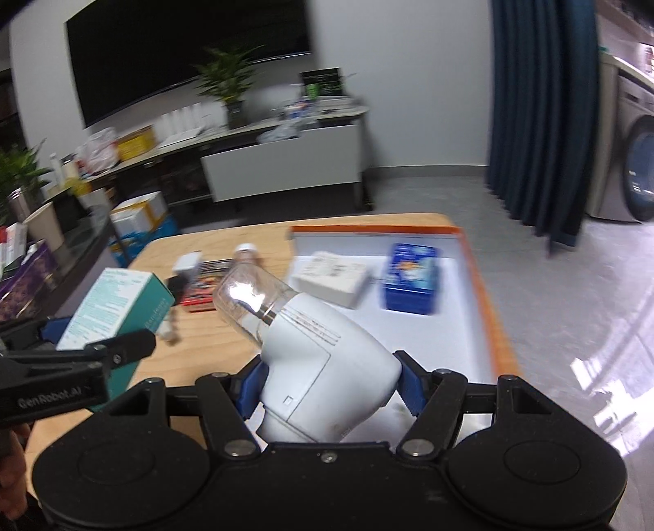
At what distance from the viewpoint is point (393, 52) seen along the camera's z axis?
1.143 m

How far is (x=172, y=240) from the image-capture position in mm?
551

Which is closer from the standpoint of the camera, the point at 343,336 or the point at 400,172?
the point at 343,336

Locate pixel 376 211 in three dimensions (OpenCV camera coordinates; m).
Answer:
(0.214, -0.340, 1.334)

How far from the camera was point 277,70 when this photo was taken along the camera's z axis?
4.006 feet

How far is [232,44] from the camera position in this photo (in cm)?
104.9

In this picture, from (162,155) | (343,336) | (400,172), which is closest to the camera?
(343,336)

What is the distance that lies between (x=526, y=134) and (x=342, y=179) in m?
0.811

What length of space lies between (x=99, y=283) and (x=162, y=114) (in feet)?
5.388

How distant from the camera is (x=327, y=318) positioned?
0.113 m

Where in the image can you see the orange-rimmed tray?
(482, 294)

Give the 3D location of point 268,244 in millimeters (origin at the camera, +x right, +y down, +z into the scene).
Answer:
(-97, -70, 482)

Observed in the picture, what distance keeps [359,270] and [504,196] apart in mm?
1331

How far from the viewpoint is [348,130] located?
3.335 ft

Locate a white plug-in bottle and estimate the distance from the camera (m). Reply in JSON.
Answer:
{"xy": [319, 355], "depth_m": 0.106}

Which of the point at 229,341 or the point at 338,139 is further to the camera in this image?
the point at 338,139

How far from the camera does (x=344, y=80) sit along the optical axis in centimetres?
126.3

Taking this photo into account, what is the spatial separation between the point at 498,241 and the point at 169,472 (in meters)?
1.269

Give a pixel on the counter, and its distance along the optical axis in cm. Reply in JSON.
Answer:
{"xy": [204, 351], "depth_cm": 32.1}

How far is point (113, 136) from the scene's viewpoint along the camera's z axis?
118.5 cm
